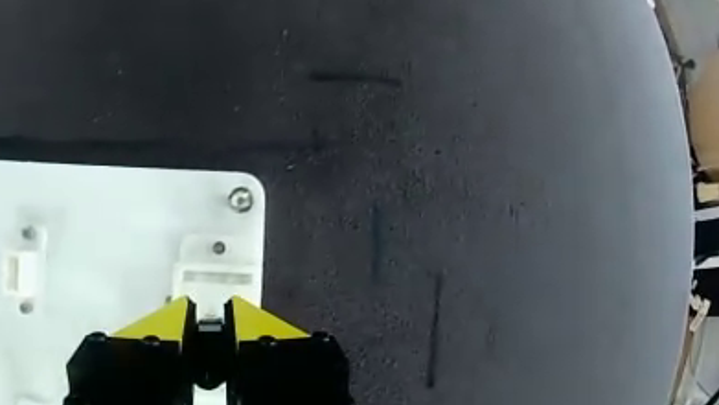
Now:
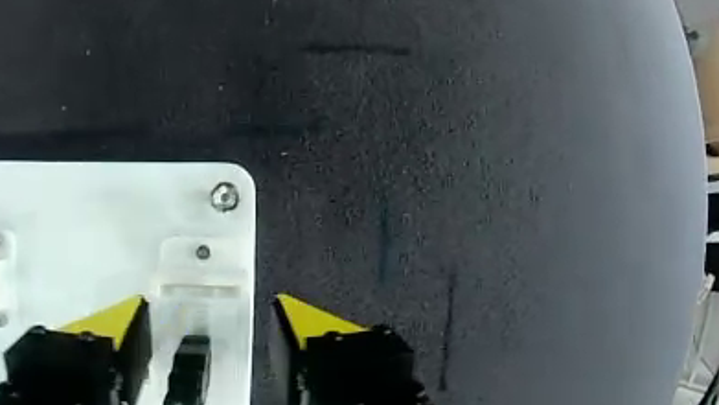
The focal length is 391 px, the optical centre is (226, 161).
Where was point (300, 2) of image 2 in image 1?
[308, 36]
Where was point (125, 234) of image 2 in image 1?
[149, 232]
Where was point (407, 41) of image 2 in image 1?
[400, 72]
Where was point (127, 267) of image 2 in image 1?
[151, 260]
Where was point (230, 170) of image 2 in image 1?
[245, 178]
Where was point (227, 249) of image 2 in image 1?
[240, 245]
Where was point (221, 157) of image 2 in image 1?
[236, 167]
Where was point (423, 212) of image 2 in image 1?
[411, 223]
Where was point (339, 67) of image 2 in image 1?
[339, 93]
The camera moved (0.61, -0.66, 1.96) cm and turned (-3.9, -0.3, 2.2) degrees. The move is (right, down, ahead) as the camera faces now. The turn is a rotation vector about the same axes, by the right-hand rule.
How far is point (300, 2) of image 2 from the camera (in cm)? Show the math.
Same point in image 1: (308, 36)
Lens distortion: too large to triangulate
Depth by eye ≈ 14.5 cm
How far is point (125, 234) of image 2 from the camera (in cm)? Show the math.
Same point in image 1: (149, 232)
Lens distortion: small
With the camera's turn undone = (149, 232) rotated by (3.9, 0.3, -2.2) degrees = (154, 208)
Disparity in x = 154 − 125 = 29 px
Pixels from centre = 154 − 226 = -72 px
Depth = (focal length × move right − pixels from centre × move ahead) ÷ disparity = (391 × 0.61 − (-72) × 1.96) ÷ 29 = (238.51 − (-141.12)) ÷ 29 = 379.63 ÷ 29 = 13.1 cm
